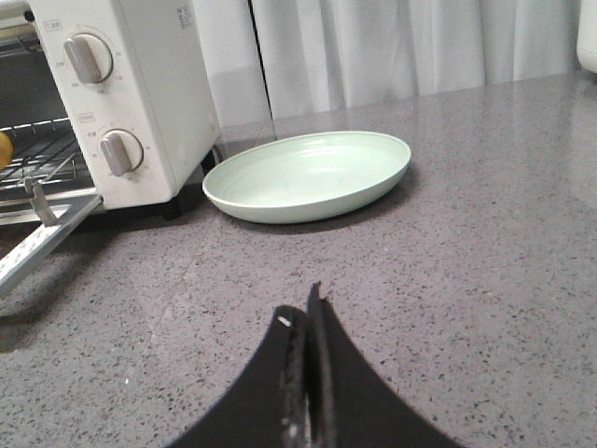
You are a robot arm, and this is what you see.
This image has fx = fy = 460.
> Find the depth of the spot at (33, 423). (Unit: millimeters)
231 millimeters.
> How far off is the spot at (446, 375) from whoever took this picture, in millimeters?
213 millimeters.
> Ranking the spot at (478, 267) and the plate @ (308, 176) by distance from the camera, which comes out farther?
The plate @ (308, 176).
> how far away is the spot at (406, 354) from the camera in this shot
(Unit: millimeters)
229 millimeters.
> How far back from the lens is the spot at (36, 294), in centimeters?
35 centimeters.
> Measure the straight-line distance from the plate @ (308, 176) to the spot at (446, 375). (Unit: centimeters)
29 centimeters.
